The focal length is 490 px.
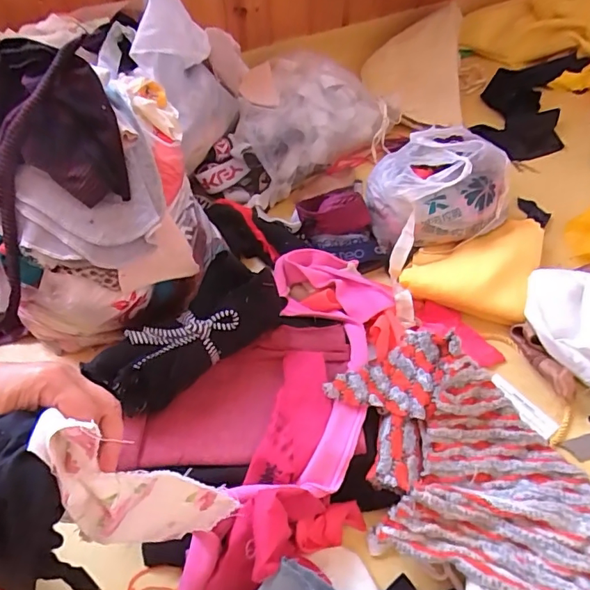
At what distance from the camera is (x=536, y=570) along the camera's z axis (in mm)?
431

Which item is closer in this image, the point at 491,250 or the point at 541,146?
the point at 491,250

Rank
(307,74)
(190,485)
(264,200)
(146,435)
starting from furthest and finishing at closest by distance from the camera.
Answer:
(307,74)
(264,200)
(146,435)
(190,485)

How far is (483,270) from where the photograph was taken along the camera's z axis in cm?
67.0

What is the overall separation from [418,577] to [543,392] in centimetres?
27.0

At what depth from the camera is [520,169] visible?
0.89 metres

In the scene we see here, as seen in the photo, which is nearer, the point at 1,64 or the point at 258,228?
the point at 1,64

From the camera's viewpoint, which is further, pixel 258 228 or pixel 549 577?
pixel 258 228

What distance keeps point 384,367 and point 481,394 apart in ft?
0.34

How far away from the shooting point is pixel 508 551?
443 millimetres

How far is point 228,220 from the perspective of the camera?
760 millimetres

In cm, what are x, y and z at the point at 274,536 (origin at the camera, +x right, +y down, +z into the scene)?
(-1.8, 21.0, 42.4)

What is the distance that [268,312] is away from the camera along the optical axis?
0.57m

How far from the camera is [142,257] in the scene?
0.50 meters

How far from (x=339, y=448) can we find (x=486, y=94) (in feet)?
3.05

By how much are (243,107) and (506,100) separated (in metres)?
0.57

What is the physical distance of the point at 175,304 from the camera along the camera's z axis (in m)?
0.61

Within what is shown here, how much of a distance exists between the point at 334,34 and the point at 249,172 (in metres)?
0.85

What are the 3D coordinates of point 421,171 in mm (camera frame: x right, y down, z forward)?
(185, -180, 709)

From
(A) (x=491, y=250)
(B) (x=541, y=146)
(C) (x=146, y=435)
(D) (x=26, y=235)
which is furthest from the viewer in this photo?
(B) (x=541, y=146)

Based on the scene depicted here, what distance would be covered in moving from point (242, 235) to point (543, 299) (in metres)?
0.44

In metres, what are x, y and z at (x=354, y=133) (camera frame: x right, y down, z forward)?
(0.119, -0.323, 0.976)

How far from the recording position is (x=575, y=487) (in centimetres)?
47.0
